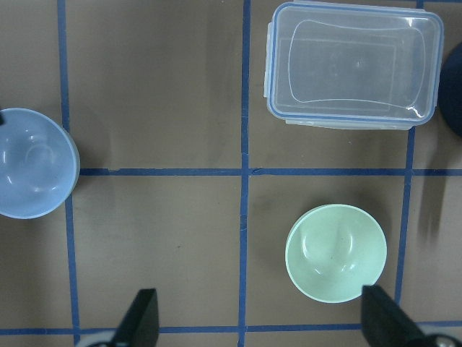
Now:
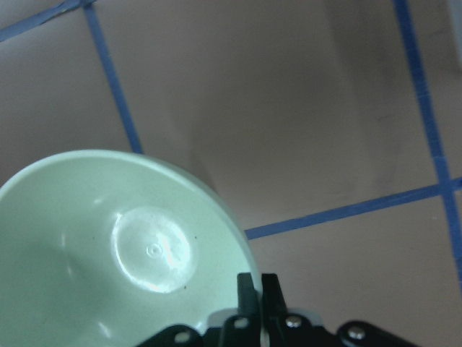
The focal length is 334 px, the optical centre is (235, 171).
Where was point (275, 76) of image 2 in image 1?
[166, 78]
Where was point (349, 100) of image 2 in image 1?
[204, 107]
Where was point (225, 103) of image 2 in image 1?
[132, 85]
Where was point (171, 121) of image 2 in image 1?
[94, 84]
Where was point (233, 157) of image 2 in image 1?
[127, 119]
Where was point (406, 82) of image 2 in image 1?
[237, 106]
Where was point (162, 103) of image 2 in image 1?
[92, 71]
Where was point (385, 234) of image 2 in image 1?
[206, 191]
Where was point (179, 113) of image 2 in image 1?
[100, 81]
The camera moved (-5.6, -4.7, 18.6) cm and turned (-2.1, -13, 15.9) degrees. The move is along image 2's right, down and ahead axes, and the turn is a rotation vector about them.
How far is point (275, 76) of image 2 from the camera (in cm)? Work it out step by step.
In image 1: (166, 78)
Lens distortion: small
Without the rotation = (166, 78) rotated by (2.1, 13, -15.9) degrees = (218, 79)
Disparity in x = 218 - 275 = -57 px
Pixels from centre = 218 - 235 = -17 px
Depth = (focal length * move right - pixels from centre * move ahead) / disparity = (334 * (-5.6) - (-17) * 18.6) / (-57) = (-1870.4 - (-316.2)) / (-57) = -1554.2 / (-57) = 27.3 cm
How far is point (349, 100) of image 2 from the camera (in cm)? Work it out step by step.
In image 1: (204, 107)
Lens distortion: small
Without the rotation = (204, 107) rotated by (2.1, 13, -15.9) degrees = (261, 95)
Disparity in x = 261 - 349 = -88 px
Pixels from centre = 261 - 235 = 26 px
Depth = (focal length * move right - pixels from centre * move ahead) / disparity = (334 * (-5.6) - 26 * 18.6) / (-88) = (-1870.4 - 483.6) / (-88) = -2354 / (-88) = 26.8 cm
